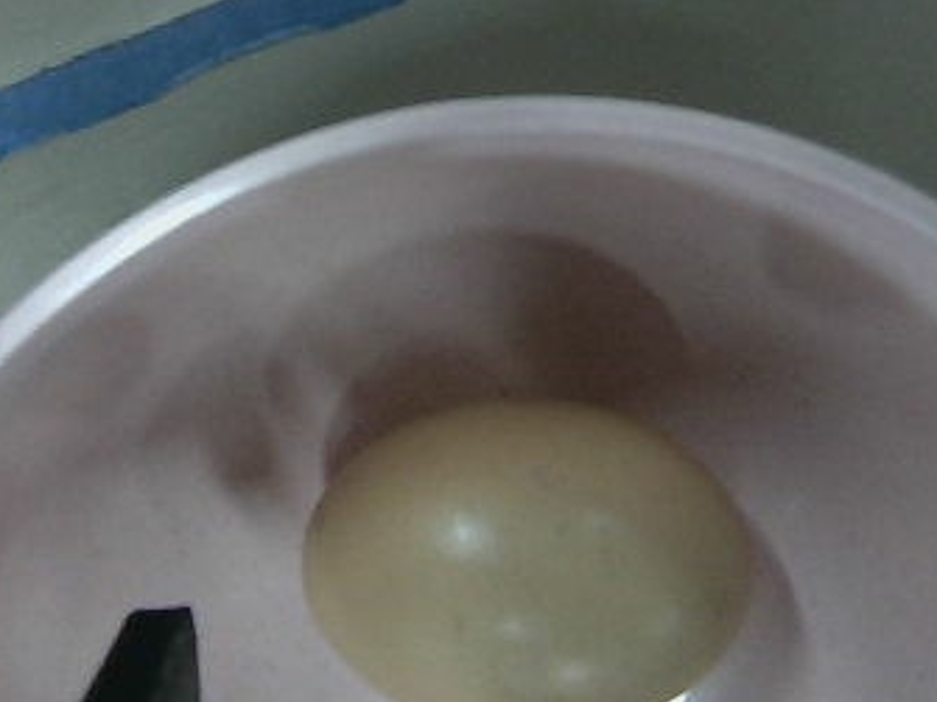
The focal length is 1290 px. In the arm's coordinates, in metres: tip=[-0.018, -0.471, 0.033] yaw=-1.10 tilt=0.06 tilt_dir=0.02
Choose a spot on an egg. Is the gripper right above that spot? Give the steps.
Egg: pixel (524, 566)
Spot straight below the gripper: (562, 626)
Error right in the picture ≈ -0.004 m
Error up in the picture ≈ 0.007 m
Picture right, in the arm's axes = (cos(yaw), sin(yaw)) = (cos(-1.10), sin(-1.10)) = (0.454, -0.891)
Picture up, in the arm's axes = (-sin(yaw), cos(yaw)) = (0.891, 0.454)
Move = error right * picture right + error up * picture up = -0.004 * (0.454, -0.891) + 0.007 * (0.891, 0.454) = (0.004, 0.007) m
Target = tip + move = (-0.018, -0.471) + (0.004, 0.007) = (-0.014, -0.464) m
Length of the move = sqrt(0.004^2 + 0.007^2) = 0.008 m
Lined up (within 0.02 m)? 0.008 < 0.02, so yes
